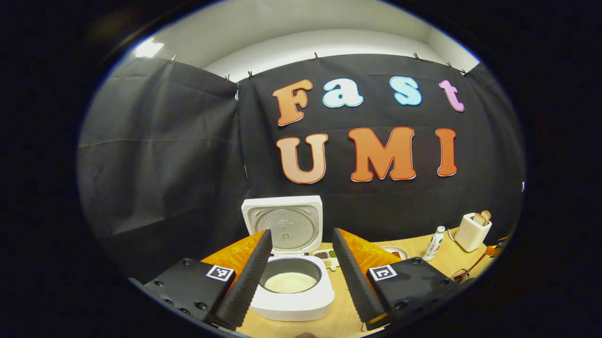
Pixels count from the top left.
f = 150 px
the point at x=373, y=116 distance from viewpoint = 673 mm.
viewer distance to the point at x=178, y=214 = 491 mm.
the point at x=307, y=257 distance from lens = 447 mm.
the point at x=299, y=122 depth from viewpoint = 855 mm.
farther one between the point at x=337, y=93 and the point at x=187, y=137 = The point at x=337, y=93.
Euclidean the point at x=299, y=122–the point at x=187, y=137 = 647 mm.
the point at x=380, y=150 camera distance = 677 mm.
